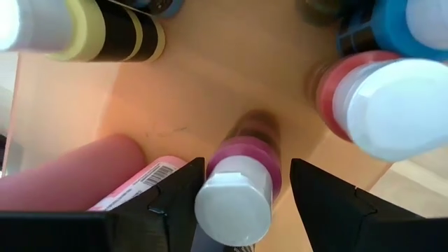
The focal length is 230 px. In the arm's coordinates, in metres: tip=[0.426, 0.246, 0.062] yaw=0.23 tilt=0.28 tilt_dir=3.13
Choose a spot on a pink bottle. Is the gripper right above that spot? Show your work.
Pink bottle: at (78, 178)
Where the gripper would land: (247, 167)
Gap right in the image ≈ -0.103 m
Gap up in the image ≈ -0.018 m
Image right, in the arm's axes = (cos(yaw), sin(yaw)) = (cos(0.23), sin(0.23)) = (0.974, 0.228)
Image up, in the arm's axes = (-sin(yaw), cos(yaw)) = (-0.228, 0.974)
Move = gap right · image right + gap up · image up = -0.103 · (0.974, 0.228) + (-0.018) · (-0.228, 0.974) = (-0.096, -0.041) m
Goal = tip + move = (0.426, 0.246) + (-0.096, -0.041) = (0.330, 0.205) m
Length of the move = √((-0.096)² + (-0.041)²) = 0.104 m
Lined up (within 0.02 m)? 0.104 ≥ 0.02, so no
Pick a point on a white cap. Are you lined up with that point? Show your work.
White cap: at (234, 199)
Where the gripper would land: (247, 167)
Gap right in the image ≈ 0.002 m
Gap up in the image ≈ 0.006 m (measured parallel to the ground, though from here the point appears below the landing spot)
Image right, in the arm's axes = (cos(yaw), sin(yaw)) = (cos(0.23), sin(0.23)) = (0.974, 0.228)
Image up, in the arm's axes = (-sin(yaw), cos(yaw)) = (-0.228, 0.974)
Move = gap right · image right + gap up · image up = 0.002 · (0.974, 0.228) + 0.006 · (-0.228, 0.974) = (0.001, 0.006) m
Goal = tip + move = (0.426, 0.246) + (0.001, 0.006) = (0.427, 0.252) m
Length of the move = √(0.001² + 0.006²) = 0.006 m
Lined up (within 0.02 m)? 0.006 < 0.02, so yes
